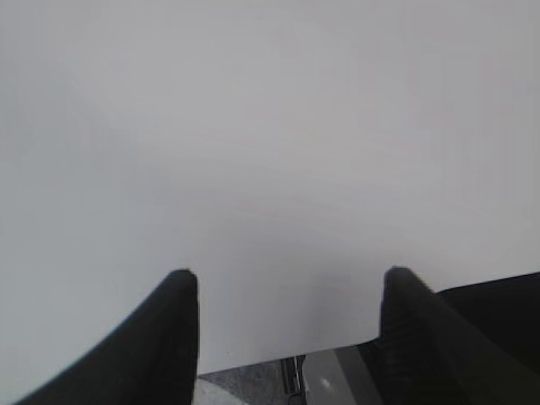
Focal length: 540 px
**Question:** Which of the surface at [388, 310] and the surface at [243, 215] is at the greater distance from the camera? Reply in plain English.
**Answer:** Between the surface at [388, 310] and the surface at [243, 215], the object deeper in the scene is the surface at [243, 215].

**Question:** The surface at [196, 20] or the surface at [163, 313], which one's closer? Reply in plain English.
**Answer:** Of the surface at [196, 20] and the surface at [163, 313], the one nearer the lens is the surface at [163, 313].

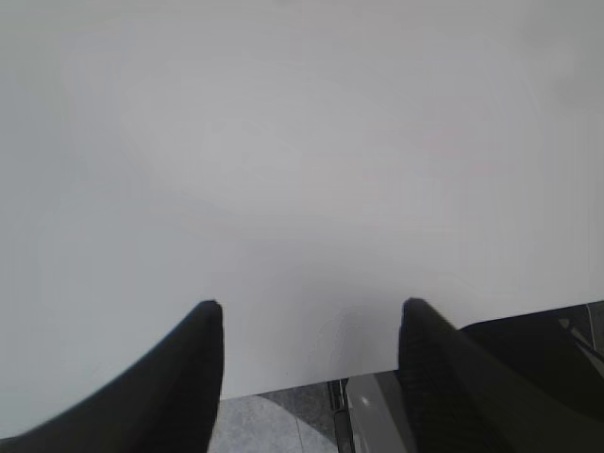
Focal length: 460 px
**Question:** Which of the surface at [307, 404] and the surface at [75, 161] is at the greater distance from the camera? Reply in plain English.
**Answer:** Between the surface at [307, 404] and the surface at [75, 161], the object deeper in the scene is the surface at [307, 404].

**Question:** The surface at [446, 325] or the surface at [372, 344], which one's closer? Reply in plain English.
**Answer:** Of the surface at [446, 325] and the surface at [372, 344], the one nearer the lens is the surface at [446, 325].

